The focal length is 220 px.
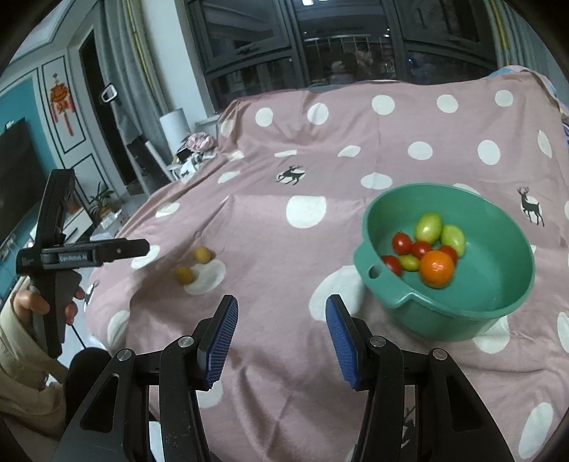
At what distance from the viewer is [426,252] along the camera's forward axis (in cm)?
22.8

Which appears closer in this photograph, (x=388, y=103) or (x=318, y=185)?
(x=318, y=185)

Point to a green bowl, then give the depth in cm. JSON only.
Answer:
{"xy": [448, 313], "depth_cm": 11.4}

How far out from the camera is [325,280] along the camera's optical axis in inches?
9.56

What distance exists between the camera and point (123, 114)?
110.6 centimetres

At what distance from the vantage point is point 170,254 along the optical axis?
1.053 feet

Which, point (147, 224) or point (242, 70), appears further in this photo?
point (242, 70)

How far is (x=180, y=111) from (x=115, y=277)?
1.126 metres

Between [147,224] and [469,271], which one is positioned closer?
[469,271]

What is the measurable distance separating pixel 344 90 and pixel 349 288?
2.026 feet

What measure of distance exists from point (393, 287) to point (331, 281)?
9.4 centimetres

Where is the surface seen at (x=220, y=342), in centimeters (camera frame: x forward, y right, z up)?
(8.5, -2.7, -4.3)

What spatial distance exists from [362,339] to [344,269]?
0.161 m

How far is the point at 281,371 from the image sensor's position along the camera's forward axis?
0.539 ft

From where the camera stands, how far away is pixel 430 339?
159 mm

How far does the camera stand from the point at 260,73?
1.077m

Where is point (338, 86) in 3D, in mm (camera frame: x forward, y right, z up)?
(580, 188, 525)

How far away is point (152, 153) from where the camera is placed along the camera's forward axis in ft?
4.045
